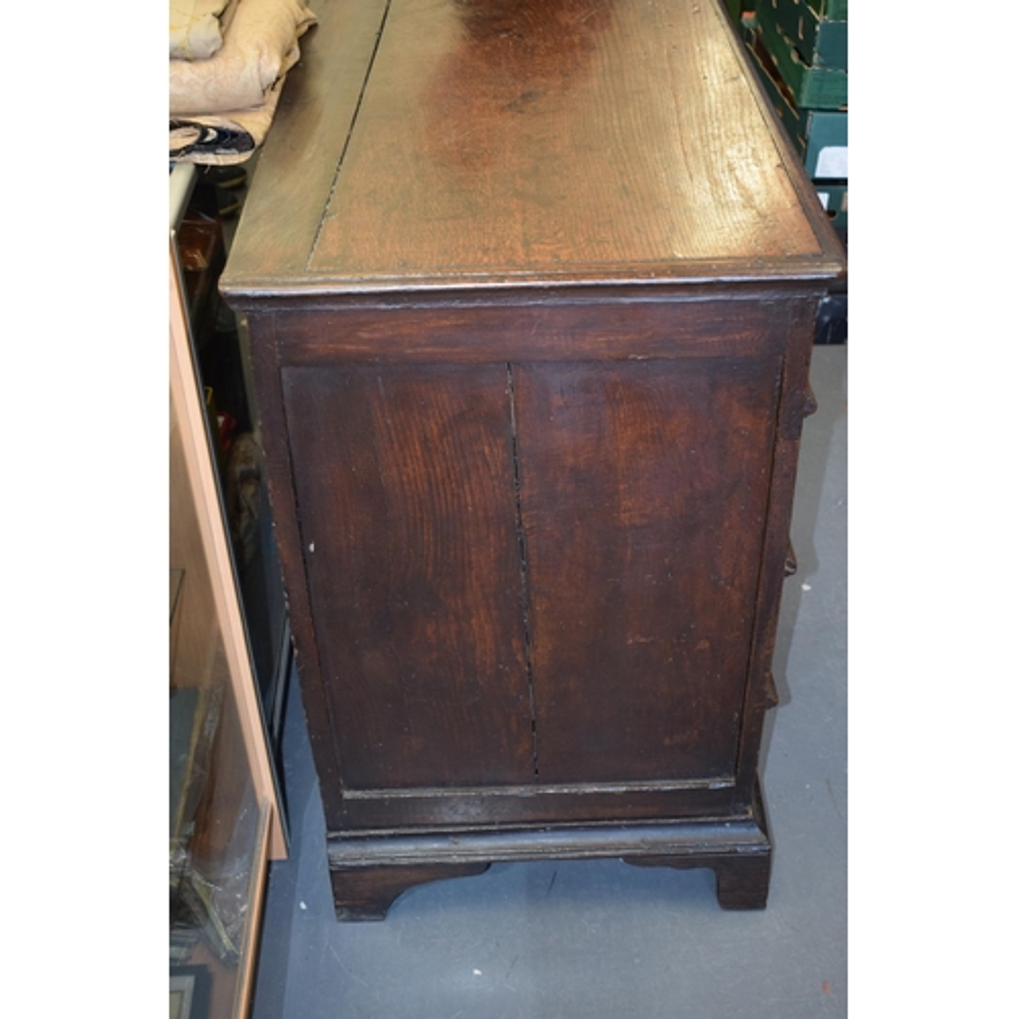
which is nearer, pixel 298,76 or pixel 579,443
Use a full sentence.
=> Between pixel 298,76 and pixel 579,443, the lens is nearest to pixel 579,443.
How far is the chest side panel at 645,559 from where the picture was taken? Use a full sentence.
=> The distance from the camera to the chest side panel at 645,559 is 2.28 metres.
Report the depth value at pixel 335,628. Tell me briefly.
=> The z-distance from the camera to pixel 335,628 is 2.34 metres.
Estimate the distance from the camera to pixel 441,628. Tell me briefly.
=> Pixel 441,628 is at a depth of 2.34 metres.
